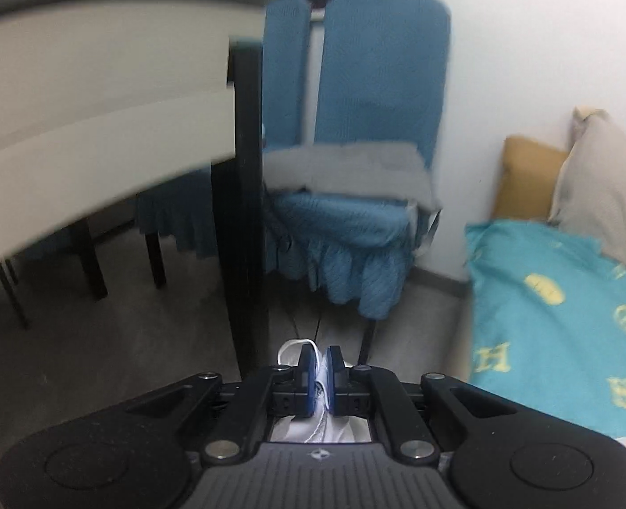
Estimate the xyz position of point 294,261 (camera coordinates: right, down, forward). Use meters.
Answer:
(-0.041, 0.015, 0.745)

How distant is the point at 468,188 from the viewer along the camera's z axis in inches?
35.78

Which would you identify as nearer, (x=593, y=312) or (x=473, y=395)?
(x=473, y=395)

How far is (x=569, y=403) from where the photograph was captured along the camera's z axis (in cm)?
25.5

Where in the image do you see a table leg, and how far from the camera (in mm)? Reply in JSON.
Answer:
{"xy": [246, 212], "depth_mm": 412}

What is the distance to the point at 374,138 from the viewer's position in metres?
0.928

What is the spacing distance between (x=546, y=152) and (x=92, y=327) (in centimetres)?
141.0

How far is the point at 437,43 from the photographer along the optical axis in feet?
2.457

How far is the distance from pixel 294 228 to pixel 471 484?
0.649 meters

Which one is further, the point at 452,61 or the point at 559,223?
the point at 452,61

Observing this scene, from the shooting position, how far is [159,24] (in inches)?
8.15

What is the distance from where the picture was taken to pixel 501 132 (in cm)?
78.9

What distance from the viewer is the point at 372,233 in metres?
0.613

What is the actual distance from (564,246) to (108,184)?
2.490 feet

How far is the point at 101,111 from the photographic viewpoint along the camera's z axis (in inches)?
7.84

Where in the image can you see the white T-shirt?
(323, 386)

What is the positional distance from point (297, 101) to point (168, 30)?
82.8 centimetres

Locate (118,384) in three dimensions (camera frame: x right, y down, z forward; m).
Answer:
(-0.514, 0.332, 0.717)

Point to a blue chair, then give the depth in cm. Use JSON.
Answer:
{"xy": [362, 141], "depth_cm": 93.6}

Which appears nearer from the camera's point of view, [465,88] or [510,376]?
[510,376]
